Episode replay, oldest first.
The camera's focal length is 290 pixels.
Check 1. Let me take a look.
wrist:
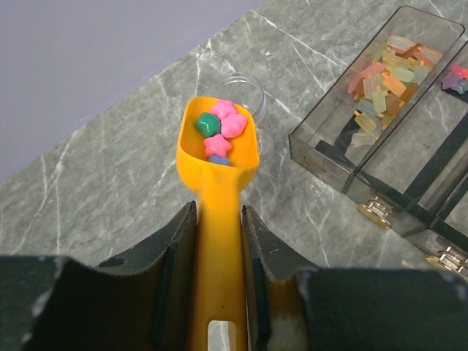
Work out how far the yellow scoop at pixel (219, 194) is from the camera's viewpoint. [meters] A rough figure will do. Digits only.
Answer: 0.15
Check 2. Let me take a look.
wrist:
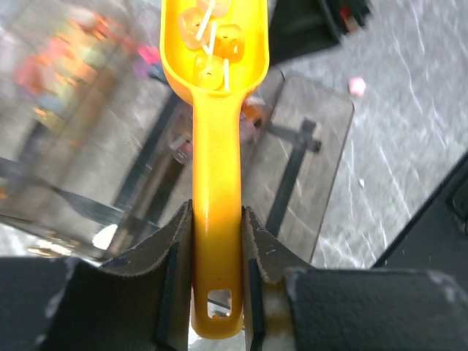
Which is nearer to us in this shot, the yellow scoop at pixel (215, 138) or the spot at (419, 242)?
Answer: yellow scoop at pixel (215, 138)
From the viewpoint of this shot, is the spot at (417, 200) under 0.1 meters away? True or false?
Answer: false
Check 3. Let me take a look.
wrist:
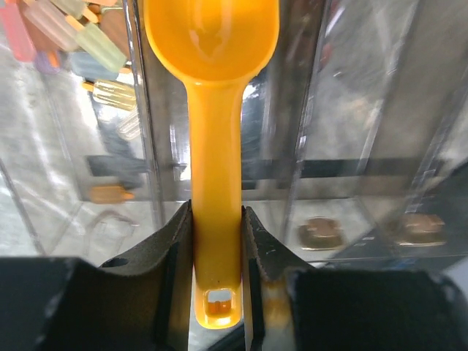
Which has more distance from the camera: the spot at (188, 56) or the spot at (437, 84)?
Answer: spot at (437, 84)
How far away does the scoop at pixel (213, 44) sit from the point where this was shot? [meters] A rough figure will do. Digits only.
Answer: 0.13
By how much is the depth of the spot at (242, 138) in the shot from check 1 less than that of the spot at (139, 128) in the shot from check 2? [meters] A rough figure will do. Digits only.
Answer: 0.07
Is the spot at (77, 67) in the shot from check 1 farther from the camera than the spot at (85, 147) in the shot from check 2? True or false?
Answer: true
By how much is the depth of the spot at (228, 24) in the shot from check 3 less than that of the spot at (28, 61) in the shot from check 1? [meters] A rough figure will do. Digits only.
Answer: 0.22
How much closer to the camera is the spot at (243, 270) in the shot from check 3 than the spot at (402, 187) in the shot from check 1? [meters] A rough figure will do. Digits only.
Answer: 0.22
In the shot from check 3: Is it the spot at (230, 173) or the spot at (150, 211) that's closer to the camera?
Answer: spot at (230, 173)
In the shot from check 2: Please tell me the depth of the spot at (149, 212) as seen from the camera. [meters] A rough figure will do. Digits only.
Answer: 0.28
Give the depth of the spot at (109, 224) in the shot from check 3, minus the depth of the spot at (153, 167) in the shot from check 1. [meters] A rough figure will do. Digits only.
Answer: -0.16
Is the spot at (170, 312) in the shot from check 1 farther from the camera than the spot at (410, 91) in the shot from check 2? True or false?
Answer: false
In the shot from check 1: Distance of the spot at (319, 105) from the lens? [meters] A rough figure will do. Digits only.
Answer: 0.39
